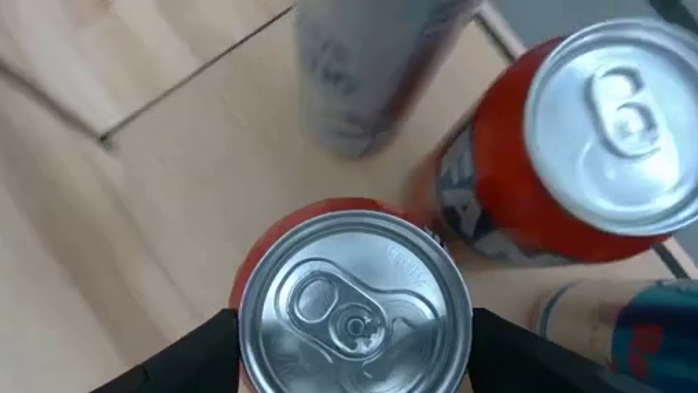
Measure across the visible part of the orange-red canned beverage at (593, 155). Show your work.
Actual span ≈ 5.6 cm
Edges: (502, 76), (677, 228)
Span in pixels = √((677 - 502)² + (228 - 76)²) = 232 px
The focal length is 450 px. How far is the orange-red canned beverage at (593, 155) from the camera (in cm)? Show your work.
Distance from the camera = focal length · actual span / span in pixels = 450 · 5.6 / 232 = 10.9 cm
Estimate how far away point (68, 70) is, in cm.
27.4
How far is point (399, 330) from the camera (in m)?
0.099
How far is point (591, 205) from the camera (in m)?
0.104
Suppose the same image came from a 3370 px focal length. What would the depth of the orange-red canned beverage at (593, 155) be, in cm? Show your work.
Distance from the camera = focal length · actual span / span in pixels = 3370 · 5.6 / 232 = 81.3 cm
